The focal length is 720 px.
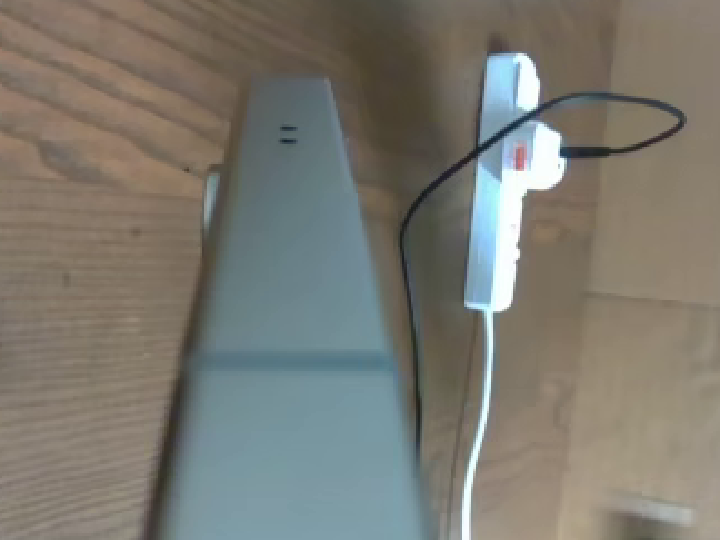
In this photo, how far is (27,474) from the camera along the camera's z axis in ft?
0.821

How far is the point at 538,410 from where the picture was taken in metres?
0.862

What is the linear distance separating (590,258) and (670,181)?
0.446ft

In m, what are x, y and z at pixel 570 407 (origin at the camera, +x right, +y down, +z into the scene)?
(0.280, 0.187, 0.995)

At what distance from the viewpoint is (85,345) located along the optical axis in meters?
0.270

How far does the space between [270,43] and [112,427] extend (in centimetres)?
19.7

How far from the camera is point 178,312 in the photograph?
1.033 feet

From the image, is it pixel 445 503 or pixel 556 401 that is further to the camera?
pixel 556 401

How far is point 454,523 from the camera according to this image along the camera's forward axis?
656 millimetres

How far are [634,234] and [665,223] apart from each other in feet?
0.127

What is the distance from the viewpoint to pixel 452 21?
546mm

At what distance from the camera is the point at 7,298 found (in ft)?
0.780

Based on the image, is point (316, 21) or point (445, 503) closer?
point (316, 21)

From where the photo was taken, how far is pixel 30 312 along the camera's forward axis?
0.246 meters

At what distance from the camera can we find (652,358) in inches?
37.66

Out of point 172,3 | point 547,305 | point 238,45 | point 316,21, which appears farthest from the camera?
point 547,305

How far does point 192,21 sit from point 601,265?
794 mm

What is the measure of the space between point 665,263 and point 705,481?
0.275m

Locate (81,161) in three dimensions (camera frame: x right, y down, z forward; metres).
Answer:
(-0.104, -0.040, 0.261)

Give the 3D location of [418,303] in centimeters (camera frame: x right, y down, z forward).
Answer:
(4.2, 2.5, 54.1)

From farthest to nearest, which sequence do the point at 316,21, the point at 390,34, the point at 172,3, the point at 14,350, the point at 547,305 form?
the point at 547,305
the point at 390,34
the point at 316,21
the point at 172,3
the point at 14,350

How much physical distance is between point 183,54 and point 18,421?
16.3 cm

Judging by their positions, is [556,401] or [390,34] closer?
[390,34]
